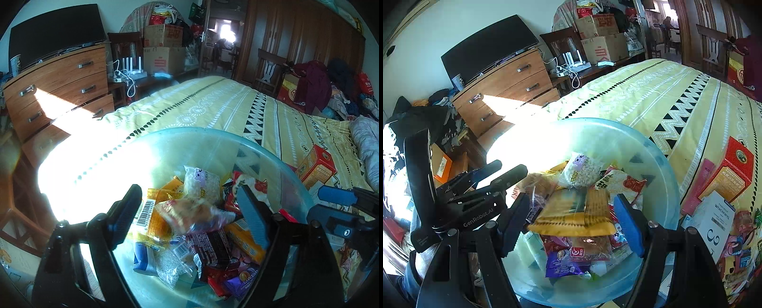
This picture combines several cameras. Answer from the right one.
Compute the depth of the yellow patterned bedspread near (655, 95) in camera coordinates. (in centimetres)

It's roughly 49.2 centimetres from the lens.

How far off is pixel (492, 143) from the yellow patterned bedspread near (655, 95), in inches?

It's about 44.8 inches.

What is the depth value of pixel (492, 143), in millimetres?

Depth: 1047 millimetres.

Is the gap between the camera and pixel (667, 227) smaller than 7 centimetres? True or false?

False.

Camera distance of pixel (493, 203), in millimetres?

Around 111 millimetres.

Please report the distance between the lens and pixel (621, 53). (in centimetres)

Roughly 123.9 centimetres from the viewpoint.

